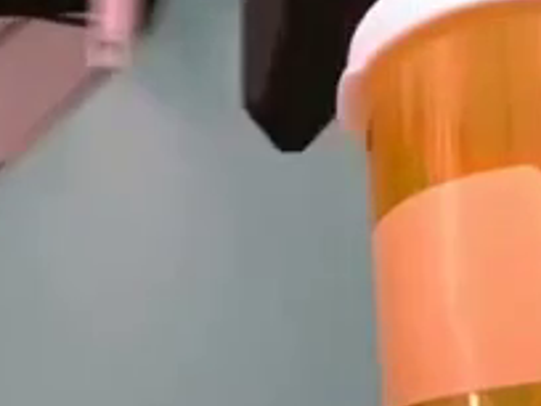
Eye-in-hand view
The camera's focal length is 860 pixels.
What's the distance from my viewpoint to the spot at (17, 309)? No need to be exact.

About 38 centimetres

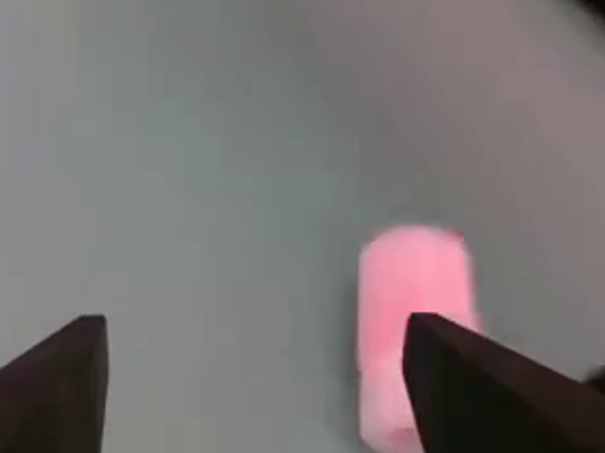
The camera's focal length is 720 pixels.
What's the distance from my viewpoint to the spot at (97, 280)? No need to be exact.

About 20 centimetres

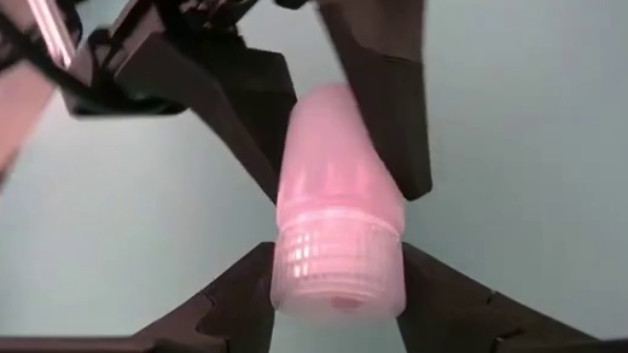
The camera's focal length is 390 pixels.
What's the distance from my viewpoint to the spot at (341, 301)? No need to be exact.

About 9 centimetres

